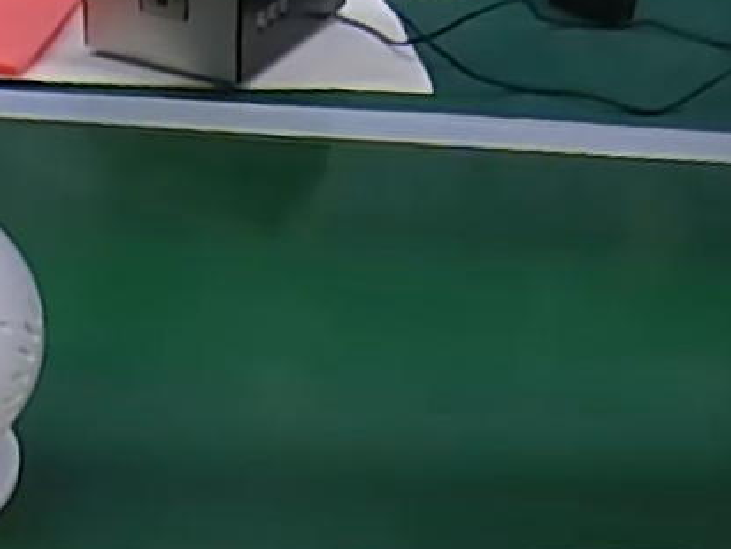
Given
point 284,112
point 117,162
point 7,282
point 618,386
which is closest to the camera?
point 7,282

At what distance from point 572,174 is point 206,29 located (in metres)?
0.608

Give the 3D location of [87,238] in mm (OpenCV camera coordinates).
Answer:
(-292, -38, 1198)

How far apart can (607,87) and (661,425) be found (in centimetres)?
55.9

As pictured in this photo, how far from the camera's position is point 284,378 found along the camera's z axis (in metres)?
1.256

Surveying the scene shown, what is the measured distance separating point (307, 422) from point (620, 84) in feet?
1.870

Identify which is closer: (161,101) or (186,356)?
(161,101)

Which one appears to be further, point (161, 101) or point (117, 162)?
point (117, 162)

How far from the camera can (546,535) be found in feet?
4.285

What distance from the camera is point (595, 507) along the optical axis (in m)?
1.307

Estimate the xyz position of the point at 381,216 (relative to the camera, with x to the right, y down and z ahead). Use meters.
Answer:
(0.018, -0.064, 1.264)

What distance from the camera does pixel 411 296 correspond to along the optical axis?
1.285m

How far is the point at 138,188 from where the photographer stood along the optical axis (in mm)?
1186

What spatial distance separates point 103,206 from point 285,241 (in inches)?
7.75

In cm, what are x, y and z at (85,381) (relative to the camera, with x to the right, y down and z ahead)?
(-29.2, 11.1, 119.3)

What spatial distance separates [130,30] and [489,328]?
2.101ft

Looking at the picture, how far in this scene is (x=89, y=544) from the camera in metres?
1.181

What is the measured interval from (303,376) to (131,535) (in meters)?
0.246

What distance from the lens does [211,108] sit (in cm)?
81.4

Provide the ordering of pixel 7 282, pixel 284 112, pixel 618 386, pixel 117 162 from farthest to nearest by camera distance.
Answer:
pixel 618 386 > pixel 117 162 > pixel 284 112 > pixel 7 282

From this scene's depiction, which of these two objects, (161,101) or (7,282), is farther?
(161,101)

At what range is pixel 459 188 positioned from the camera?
4.161ft

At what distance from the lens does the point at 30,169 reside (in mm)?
1203
